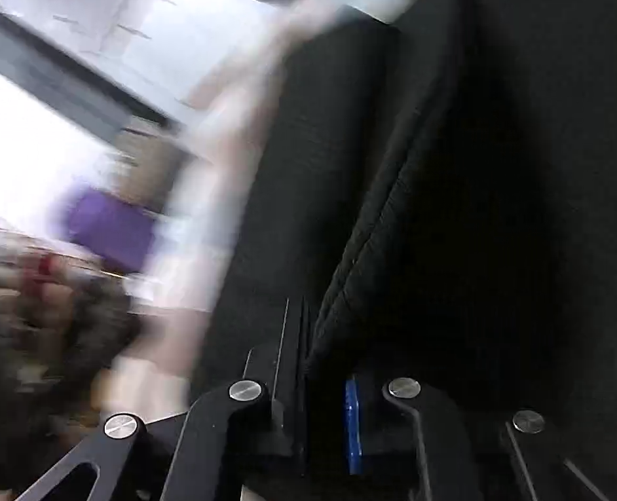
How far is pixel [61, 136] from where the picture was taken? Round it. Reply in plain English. It's roughly 166 cm from the lens.
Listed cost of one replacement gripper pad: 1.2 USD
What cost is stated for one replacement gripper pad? The stated cost is 1.2 USD.
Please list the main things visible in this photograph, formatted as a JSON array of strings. ["black gripper", "large black item with a seam", "blurred purple object", "blurred tan object", "blurred clutter"]
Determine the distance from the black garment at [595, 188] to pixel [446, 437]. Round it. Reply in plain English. Close to 11 cm.
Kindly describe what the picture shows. The picture shows a black gripper with round metal fasteners facing a large piece of dark, seamed material, with a motion-blurred, cluttered background to the left that includes a purple object.
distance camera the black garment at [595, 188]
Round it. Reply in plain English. Around 12 cm.
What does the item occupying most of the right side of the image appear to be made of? Fabric or a similar textile
